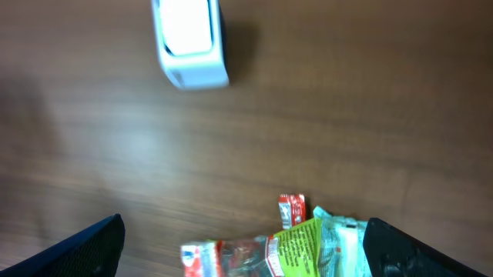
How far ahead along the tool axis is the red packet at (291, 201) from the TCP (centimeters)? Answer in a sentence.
Along where the gripper points, the separation between its tips and the red packet at (291, 201) is 19.5 cm.
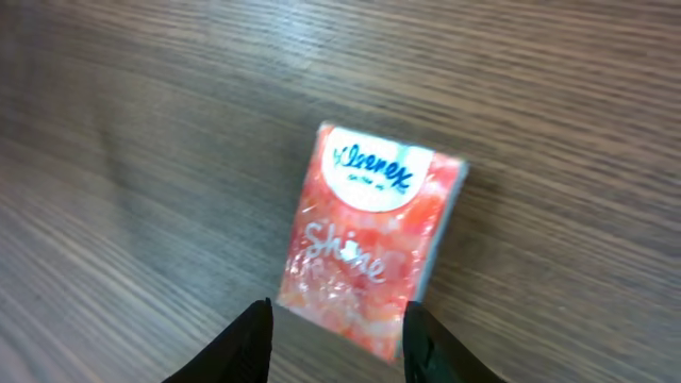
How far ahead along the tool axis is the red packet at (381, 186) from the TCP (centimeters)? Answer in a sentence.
Along where the gripper points, the separation between its tips and the red packet at (381, 186) is 3.3 cm.
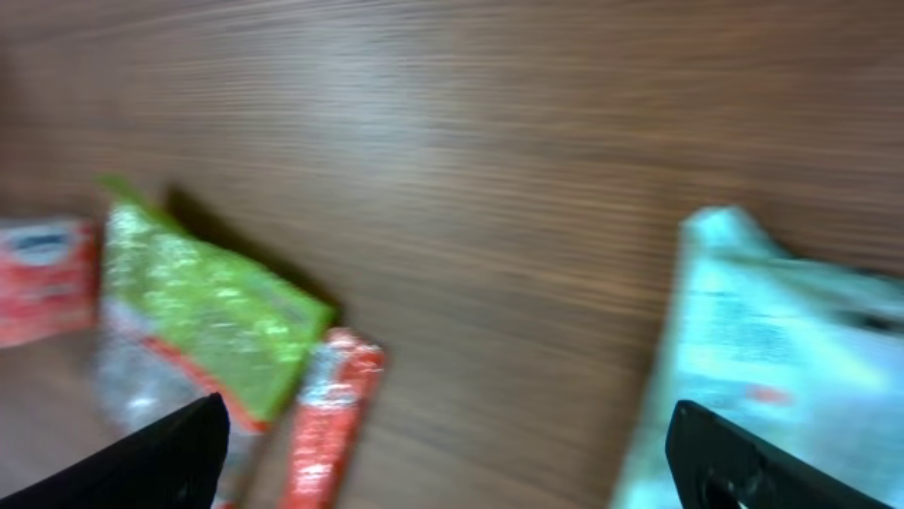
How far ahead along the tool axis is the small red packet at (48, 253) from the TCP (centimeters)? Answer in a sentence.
Along where the gripper points, the separation between its tips and the small red packet at (48, 253) is 17.8 cm.
